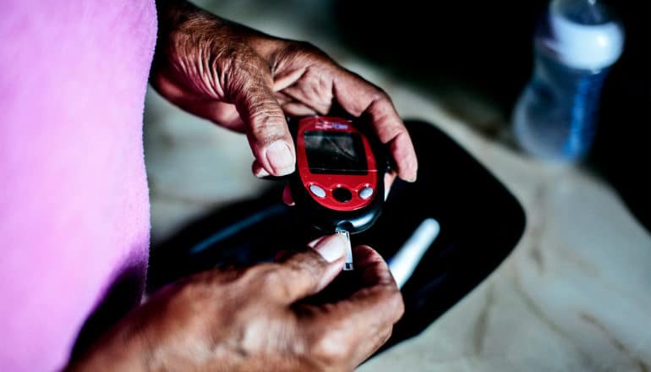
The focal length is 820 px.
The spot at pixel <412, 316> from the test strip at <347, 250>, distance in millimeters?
~100 mm.

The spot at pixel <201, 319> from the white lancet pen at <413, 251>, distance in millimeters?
~192 mm.

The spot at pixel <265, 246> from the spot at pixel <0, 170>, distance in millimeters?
~252 mm.

